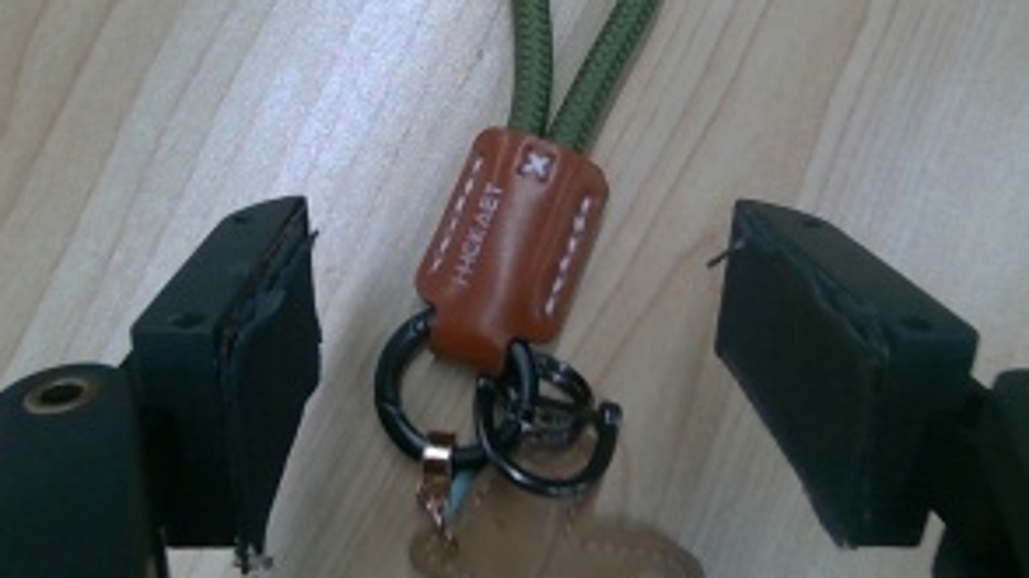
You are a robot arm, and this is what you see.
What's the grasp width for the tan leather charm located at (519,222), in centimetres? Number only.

2.6

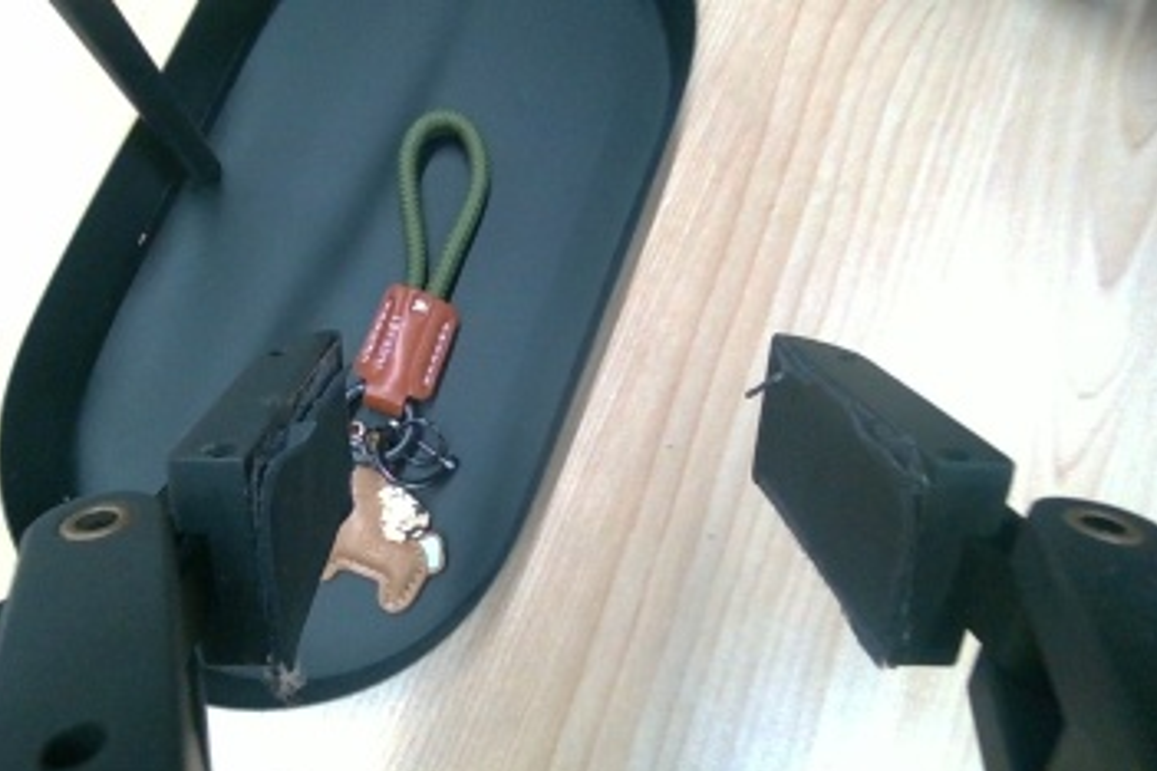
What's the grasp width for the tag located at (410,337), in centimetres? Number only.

2.5

